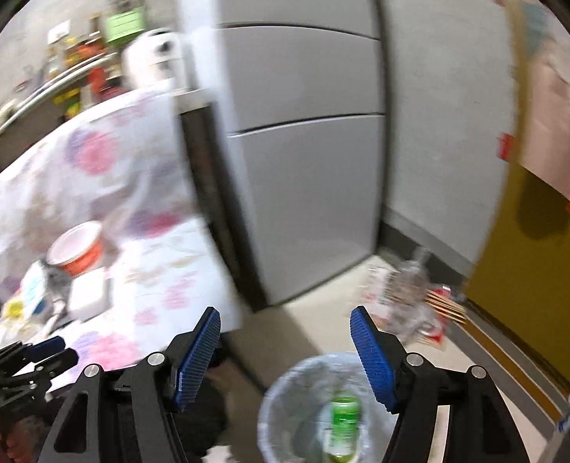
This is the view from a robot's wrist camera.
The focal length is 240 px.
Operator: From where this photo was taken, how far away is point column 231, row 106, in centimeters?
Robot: 46.3
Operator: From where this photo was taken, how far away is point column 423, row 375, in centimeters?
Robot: 6.0
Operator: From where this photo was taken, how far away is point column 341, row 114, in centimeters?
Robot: 60.1
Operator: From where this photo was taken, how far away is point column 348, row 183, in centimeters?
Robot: 73.3
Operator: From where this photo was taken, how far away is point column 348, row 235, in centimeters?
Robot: 84.9
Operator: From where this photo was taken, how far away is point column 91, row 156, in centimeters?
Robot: 39.2
